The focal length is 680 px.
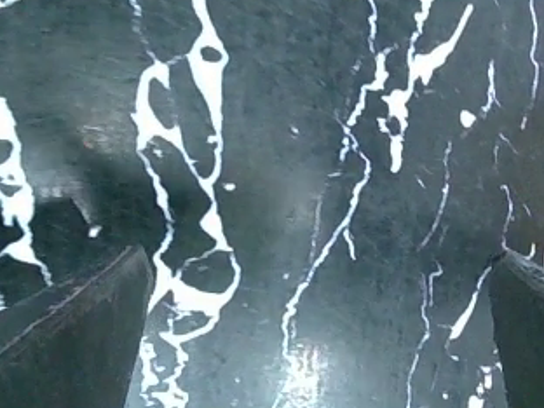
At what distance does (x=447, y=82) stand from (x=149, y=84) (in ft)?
0.34

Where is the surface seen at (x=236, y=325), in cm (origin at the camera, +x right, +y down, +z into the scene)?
(-1.0, 3.6, 20.4)

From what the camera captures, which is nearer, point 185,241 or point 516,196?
point 185,241

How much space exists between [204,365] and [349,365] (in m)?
0.05

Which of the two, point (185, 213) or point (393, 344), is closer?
point (185, 213)

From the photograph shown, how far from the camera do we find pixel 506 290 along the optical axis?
0.437 feet

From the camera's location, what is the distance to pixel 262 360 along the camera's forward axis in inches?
8.25

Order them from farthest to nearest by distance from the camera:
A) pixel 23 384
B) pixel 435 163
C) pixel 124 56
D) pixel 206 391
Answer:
pixel 435 163, pixel 206 391, pixel 124 56, pixel 23 384

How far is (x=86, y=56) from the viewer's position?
175 millimetres

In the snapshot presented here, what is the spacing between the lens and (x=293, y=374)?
216 millimetres

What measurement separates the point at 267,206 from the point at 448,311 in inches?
3.32

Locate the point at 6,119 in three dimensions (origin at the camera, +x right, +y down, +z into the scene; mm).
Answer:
(-64, -21, 168)

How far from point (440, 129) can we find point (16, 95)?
0.440 ft

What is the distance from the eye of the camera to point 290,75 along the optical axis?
0.659 ft

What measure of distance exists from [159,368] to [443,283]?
0.340 feet

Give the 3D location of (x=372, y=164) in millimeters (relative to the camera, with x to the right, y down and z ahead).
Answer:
(33, -13, 218)

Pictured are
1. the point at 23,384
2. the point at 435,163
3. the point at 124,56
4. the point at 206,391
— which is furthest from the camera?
the point at 435,163

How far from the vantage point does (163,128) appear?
0.610 feet

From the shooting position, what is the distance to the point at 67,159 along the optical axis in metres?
0.18

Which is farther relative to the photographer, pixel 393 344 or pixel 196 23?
pixel 393 344

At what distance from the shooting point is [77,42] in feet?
0.57

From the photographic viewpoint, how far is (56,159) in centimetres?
17.5

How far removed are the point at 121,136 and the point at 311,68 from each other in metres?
0.06
